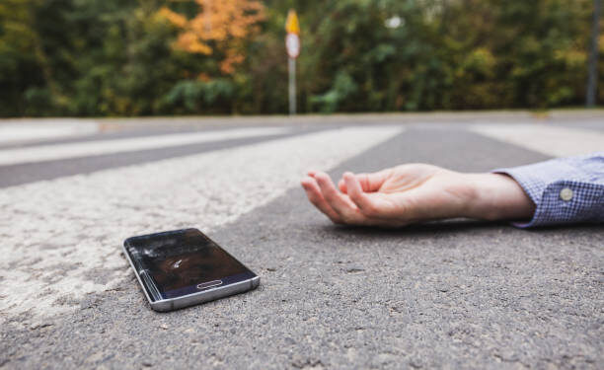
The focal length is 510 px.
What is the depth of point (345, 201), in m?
0.410
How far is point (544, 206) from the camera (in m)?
0.410
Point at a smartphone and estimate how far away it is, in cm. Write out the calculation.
Pixel: (185, 268)
Edges: (126, 257), (259, 283)
Size in pixels = √((259 − 126)² + (283 − 257)²) = 136 px
True size ≈ 8.6 cm
Depth = focal length × true size ÷ size in pixels = 510 × 8.6 ÷ 136 = 32.2 cm
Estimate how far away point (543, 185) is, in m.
0.412
